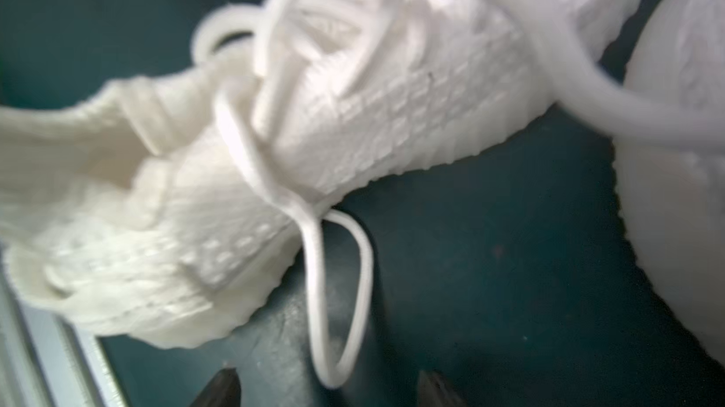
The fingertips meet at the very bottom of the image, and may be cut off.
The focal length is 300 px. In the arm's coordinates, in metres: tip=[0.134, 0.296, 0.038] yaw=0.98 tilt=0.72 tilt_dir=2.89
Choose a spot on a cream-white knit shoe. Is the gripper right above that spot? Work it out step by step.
Cream-white knit shoe: at (384, 75)
Spot straight below the gripper: (335, 372)
Offset right in the image ≈ 0.025 m
Offset up in the image ≈ 0.081 m
Image right, in the arm's axes = (cos(yaw), sin(yaw)) = (cos(0.98), sin(0.98)) = (0.557, 0.830)
Image up, in the arm's axes = (-sin(yaw), cos(yaw)) = (-0.830, 0.557)
Move = offset right × image right + offset up × image up = 0.025 × (0.557, 0.830) + 0.081 × (-0.830, 0.557) = (-0.053, 0.066) m
Target = tip + move = (0.134, 0.296) + (-0.053, 0.066) = (0.081, 0.362) m
Distance to move = √((-0.053)² + 0.066²) = 0.085 m
Lined up (within 0.02 m)? 0.085 ≥ 0.02, so no
